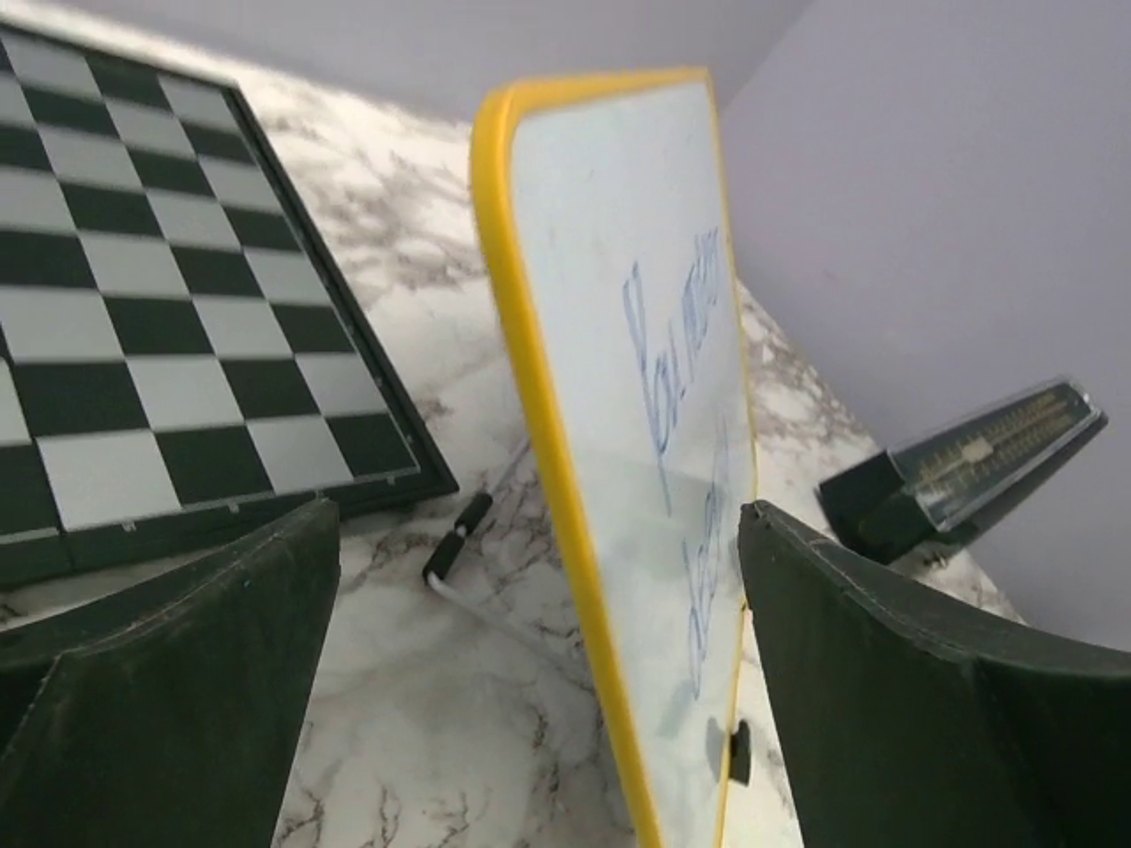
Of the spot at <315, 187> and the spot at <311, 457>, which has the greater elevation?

spot at <311, 457>

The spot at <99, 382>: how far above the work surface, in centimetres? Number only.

2.2

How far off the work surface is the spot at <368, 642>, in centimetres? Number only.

0.0

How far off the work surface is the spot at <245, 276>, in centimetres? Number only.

2.1

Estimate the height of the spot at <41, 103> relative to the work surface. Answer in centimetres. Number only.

2.1

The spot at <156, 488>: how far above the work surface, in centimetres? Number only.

2.1

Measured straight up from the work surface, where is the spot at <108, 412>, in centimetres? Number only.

2.1

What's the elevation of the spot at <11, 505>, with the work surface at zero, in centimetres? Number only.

2.0

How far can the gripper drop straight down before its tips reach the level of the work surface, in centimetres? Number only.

15.7

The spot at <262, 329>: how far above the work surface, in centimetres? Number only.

2.2

